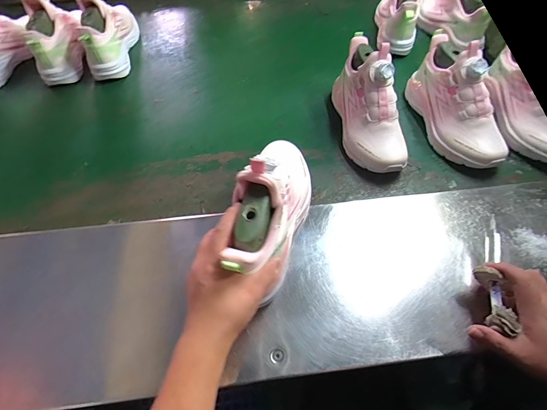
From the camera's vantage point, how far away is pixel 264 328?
1.308 ft

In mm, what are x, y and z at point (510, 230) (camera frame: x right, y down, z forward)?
(356, 38, 473)

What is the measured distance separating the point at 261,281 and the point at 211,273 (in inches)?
2.14

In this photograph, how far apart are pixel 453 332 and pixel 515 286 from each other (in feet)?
0.29

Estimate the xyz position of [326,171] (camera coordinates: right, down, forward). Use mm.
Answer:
(100, -63, 589)

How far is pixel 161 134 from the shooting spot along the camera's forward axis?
644 millimetres

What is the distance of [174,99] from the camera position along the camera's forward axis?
0.70 metres

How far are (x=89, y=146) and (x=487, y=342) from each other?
28.13 inches

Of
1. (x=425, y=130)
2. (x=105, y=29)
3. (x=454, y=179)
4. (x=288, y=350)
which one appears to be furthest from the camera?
(x=105, y=29)

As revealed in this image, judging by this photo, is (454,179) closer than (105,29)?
Yes

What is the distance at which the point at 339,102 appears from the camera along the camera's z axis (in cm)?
65.0

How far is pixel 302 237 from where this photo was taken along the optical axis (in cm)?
47.1

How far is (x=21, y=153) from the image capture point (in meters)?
0.61

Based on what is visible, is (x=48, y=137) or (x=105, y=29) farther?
(x=105, y=29)

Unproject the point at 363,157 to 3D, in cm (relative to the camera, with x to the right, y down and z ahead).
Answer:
(16.1, -8.6, 56.7)

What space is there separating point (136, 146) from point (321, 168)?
0.37m

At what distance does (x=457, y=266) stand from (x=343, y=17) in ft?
2.36

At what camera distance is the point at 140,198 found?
0.54 m

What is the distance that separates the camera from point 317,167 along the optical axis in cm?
59.7

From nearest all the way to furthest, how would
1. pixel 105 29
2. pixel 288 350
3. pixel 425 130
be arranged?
pixel 288 350 → pixel 425 130 → pixel 105 29

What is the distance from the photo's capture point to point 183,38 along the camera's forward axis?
0.83 metres

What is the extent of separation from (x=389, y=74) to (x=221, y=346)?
486 millimetres

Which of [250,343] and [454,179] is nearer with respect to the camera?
[250,343]
